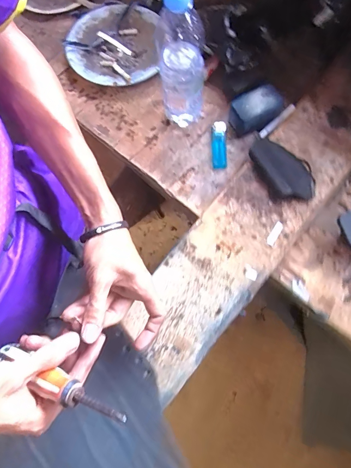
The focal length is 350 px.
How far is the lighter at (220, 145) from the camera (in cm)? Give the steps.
Edges: (218, 121), (219, 170)
True span ≈ 8.1 cm
Apparent span = √((219 - 218)² + (170 - 121)²) = 49 px
Distance from the camera = focal length · true span / apparent span = 350 · 8.1 / 49 = 57.9 cm
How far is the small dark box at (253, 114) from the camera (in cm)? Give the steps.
Edges: (229, 124), (282, 96)
True span ≈ 9.9 cm
Apparent span = √((282 - 229)² + (124 - 96)²) = 60 px
Distance from the camera = focal length · true span / apparent span = 350 · 9.9 / 60 = 57.8 cm
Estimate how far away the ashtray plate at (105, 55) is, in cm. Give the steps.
Edges: (63, 45), (155, 45)
True span ≈ 17.3 cm
Apparent span = 155 - 63 = 92 px
Distance from the camera = focal length · true span / apparent span = 350 · 17.3 / 92 = 65.8 cm
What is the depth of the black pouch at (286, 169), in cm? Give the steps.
Edges: (264, 138), (302, 201)
True span ≈ 11.2 cm
Apparent span = √((302 - 264)² + (201 - 138)²) = 74 px
Distance from the camera = focal length · true span / apparent span = 350 · 11.2 / 74 = 53.0 cm
